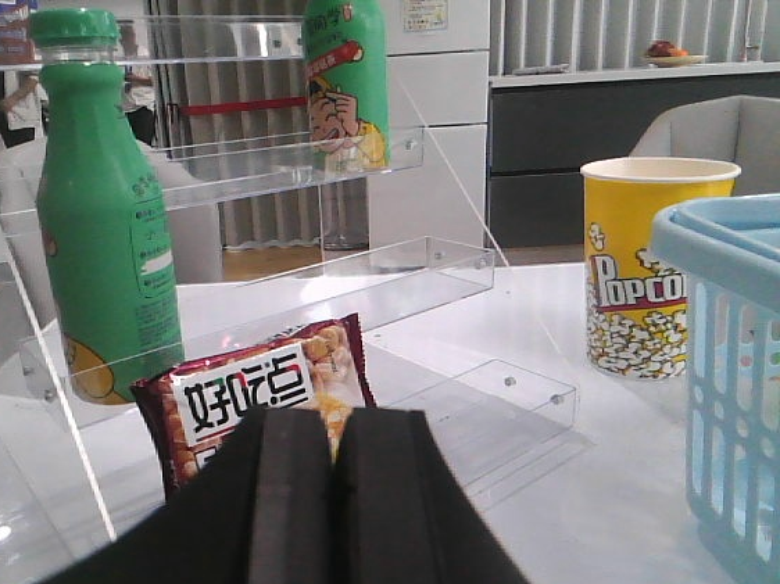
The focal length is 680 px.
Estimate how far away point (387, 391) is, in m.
0.60
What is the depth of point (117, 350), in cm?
36.9
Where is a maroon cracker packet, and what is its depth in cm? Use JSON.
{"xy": [256, 396], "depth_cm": 36.8}
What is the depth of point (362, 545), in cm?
7.7
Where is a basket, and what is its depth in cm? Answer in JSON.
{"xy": [732, 362], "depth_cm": 33.5}
